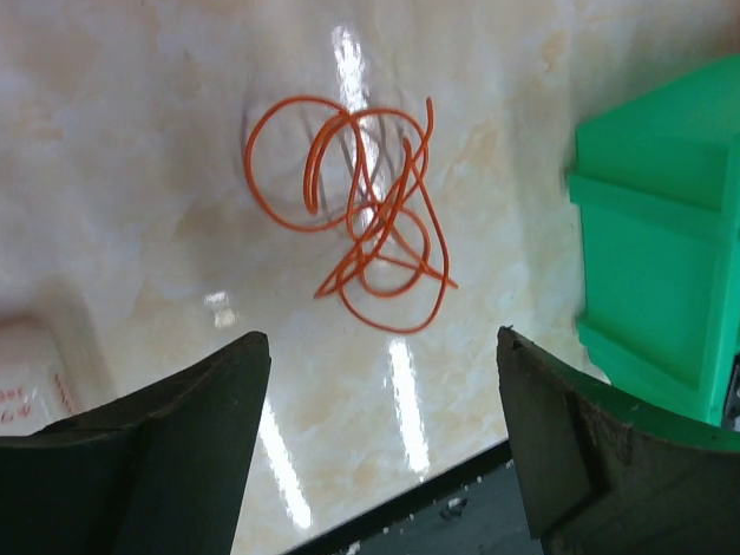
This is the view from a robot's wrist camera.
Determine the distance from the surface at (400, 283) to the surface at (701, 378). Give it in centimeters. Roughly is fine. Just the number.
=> 13
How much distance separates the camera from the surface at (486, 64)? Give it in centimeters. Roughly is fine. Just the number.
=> 18
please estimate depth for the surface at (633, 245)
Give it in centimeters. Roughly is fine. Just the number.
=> 20
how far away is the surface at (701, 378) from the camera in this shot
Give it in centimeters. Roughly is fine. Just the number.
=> 19
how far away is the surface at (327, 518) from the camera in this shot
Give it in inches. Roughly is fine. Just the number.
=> 9
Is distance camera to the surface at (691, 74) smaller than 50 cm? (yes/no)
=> yes
